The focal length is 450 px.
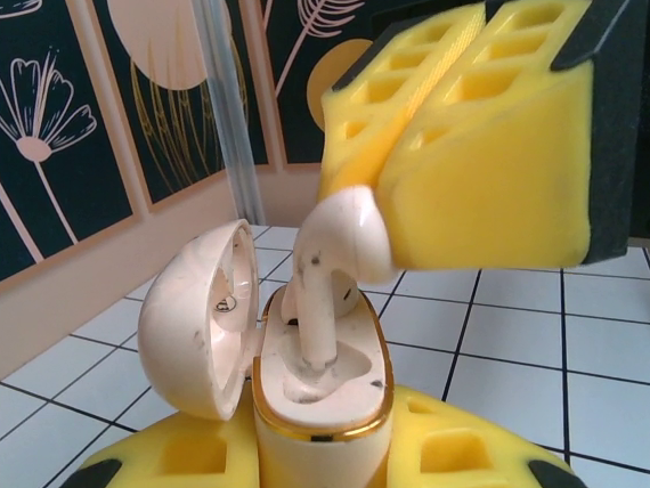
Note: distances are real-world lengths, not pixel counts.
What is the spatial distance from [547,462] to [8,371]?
0.642m

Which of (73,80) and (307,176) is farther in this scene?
(307,176)

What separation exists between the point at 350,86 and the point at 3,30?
0.600 m

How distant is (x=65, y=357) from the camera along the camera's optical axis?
1.827 feet

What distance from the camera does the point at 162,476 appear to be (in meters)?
0.068

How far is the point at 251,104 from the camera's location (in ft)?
2.830

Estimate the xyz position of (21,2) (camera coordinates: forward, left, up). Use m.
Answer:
(0.527, 0.365, 0.290)

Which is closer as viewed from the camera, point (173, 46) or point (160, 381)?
point (160, 381)

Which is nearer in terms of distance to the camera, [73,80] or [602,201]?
[602,201]

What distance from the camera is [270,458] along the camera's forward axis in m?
0.071

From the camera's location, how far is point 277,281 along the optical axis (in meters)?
0.674

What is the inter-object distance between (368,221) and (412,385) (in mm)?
406

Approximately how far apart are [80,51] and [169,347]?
2.208ft

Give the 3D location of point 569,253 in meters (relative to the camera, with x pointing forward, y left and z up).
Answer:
(0.077, -0.041, -0.002)

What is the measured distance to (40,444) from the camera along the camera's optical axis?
16.77 inches

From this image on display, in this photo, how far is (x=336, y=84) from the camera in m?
0.105

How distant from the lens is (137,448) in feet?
0.239

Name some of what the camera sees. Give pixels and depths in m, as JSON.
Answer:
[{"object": "cream case", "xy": [314, 456], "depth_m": 0.067}, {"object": "cream earbud", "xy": [328, 268], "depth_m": 0.073}, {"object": "lid", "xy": [197, 325], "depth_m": 0.072}]
